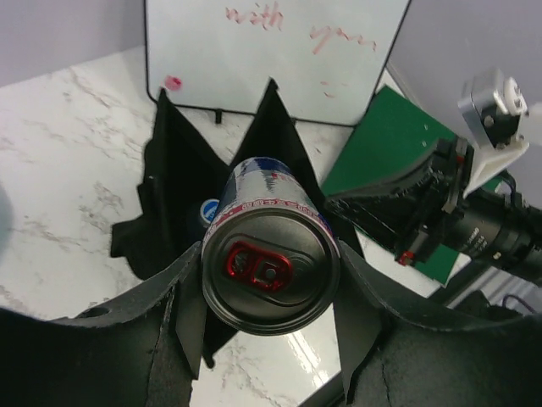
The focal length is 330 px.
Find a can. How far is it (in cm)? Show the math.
Pixel: (269, 252)
Endpoints: (202, 245), (336, 245)
Size in the image = 336 - 202 = 134 px
Physical size ≈ 4.7 cm
Depth = focal length × physical size / size in the image = 330 × 4.7 / 134 = 11.6 cm
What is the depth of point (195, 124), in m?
0.619
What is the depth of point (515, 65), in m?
0.626
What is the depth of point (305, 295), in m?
0.119
